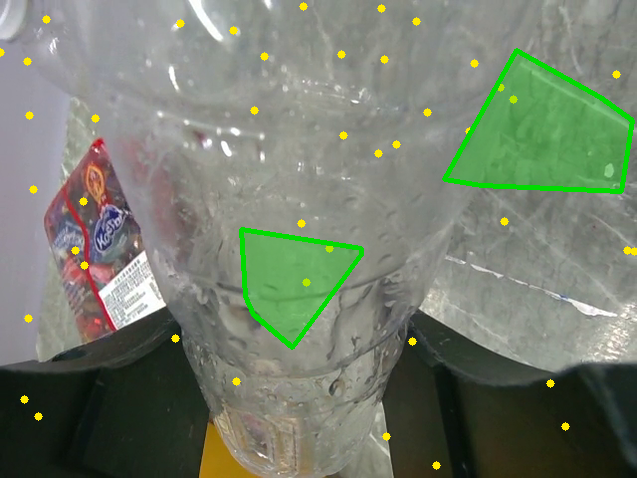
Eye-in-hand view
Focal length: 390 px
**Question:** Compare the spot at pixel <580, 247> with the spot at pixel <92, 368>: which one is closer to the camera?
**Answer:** the spot at pixel <92, 368>

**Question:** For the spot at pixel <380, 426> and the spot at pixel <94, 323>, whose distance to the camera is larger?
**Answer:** the spot at pixel <94, 323>

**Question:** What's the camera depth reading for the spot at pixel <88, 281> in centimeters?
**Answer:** 40.1 cm

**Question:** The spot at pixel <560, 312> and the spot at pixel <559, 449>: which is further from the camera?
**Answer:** the spot at pixel <560, 312>

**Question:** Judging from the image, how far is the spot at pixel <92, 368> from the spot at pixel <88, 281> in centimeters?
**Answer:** 39.2 cm

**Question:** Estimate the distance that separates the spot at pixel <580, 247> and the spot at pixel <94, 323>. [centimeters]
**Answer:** 43.8 cm

